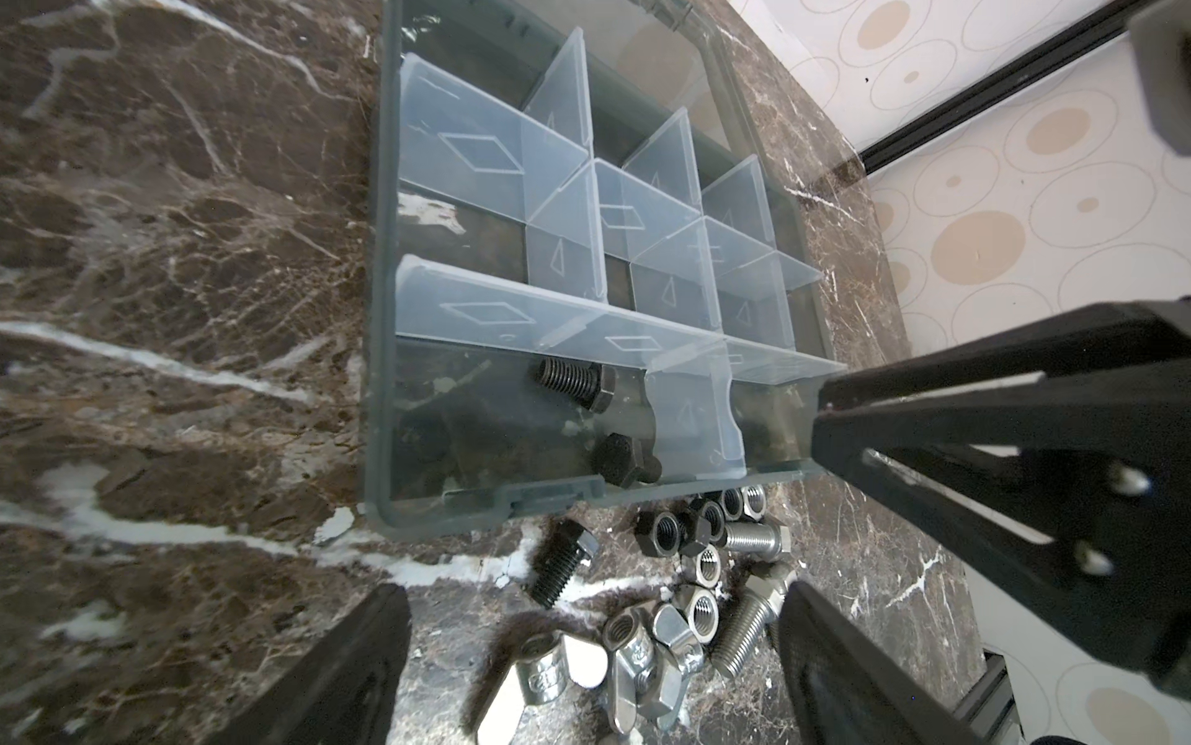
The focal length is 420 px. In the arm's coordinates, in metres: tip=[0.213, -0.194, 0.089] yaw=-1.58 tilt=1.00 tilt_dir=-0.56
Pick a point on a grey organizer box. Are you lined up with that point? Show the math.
Grey organizer box: pixel (704, 334)
Where the gripper would land, going straight down: (446, 582)
Offset right in the image ≈ 0.084 m
Offset up in the image ≈ 0.094 m
Image right, in the arm's axes = (cos(yaw), sin(yaw)) = (cos(-1.58), sin(-1.58)) = (-0.009, -1.000)
Image up, in the arm's axes = (-sin(yaw), cos(yaw)) = (1.000, -0.009)
Move = offset right × image right + offset up × image up = 0.084 × (-0.009, -1.000) + 0.094 × (1.000, -0.009) = (0.093, -0.085) m
Goal = tip + move = (0.213, -0.194) + (0.093, -0.085) = (0.306, -0.279) m
Length of the move = √(0.093² + (-0.085)²) = 0.126 m
Lined up (within 0.02 m)? 0.126 ≥ 0.02, so no
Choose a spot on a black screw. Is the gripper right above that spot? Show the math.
Black screw: pixel (572, 547)
Where the gripper would land, going straight down: (446, 582)
Offset right in the image ≈ 0.048 m
Offset up in the image ≈ 0.010 m
Image right, in the arm's axes = (cos(yaw), sin(yaw)) = (cos(-1.58), sin(-1.58)) = (-0.009, -1.000)
Image up, in the arm's axes = (-sin(yaw), cos(yaw)) = (1.000, -0.009)
Move = offset right × image right + offset up × image up = 0.048 × (-0.009, -1.000) + 0.010 × (1.000, -0.009) = (0.010, -0.048) m
Goal = tip + move = (0.213, -0.194) + (0.010, -0.048) = (0.223, -0.242) m
Length of the move = √(0.010² + (-0.048)²) = 0.049 m
Lined up (within 0.02 m)? 0.049 ≥ 0.02, so no
